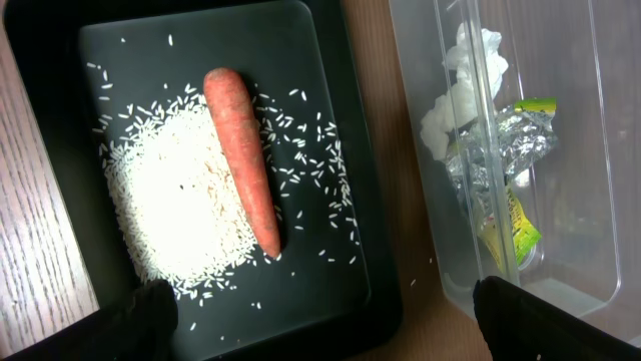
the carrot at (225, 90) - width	22 mm.
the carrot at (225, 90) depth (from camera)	216 mm.
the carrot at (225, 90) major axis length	136 mm.
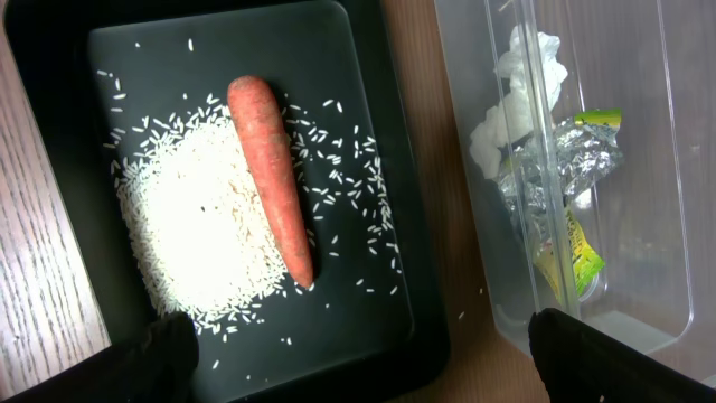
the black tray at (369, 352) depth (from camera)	267 mm.
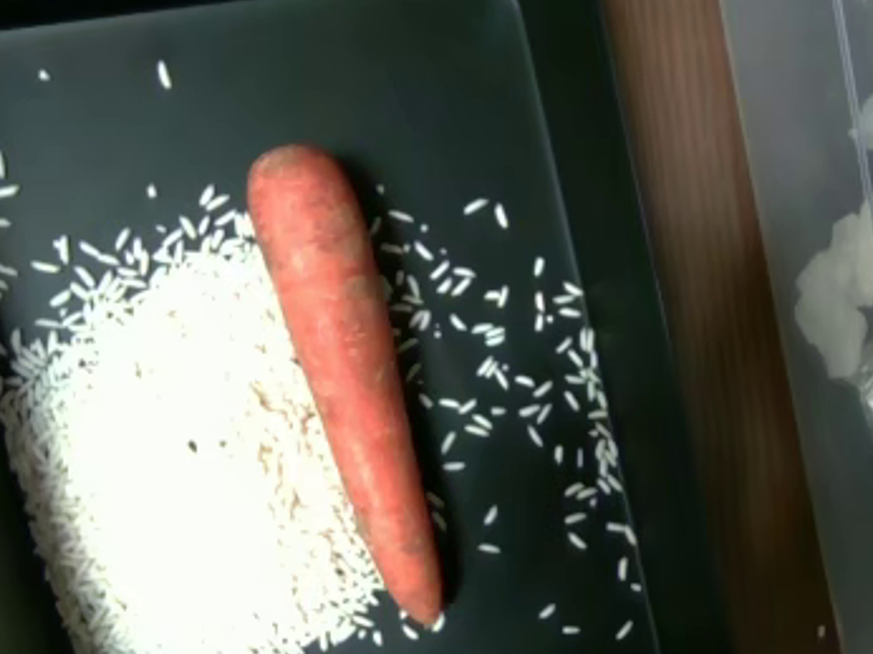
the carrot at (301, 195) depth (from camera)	215 mm.
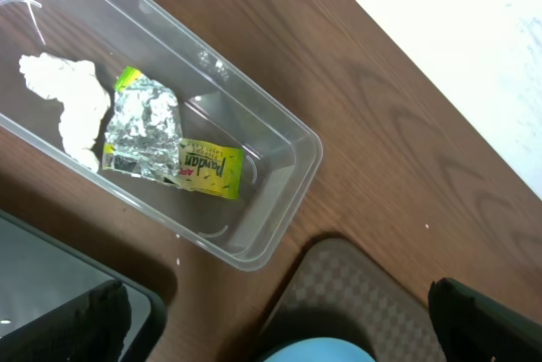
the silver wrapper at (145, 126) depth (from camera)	297 mm.
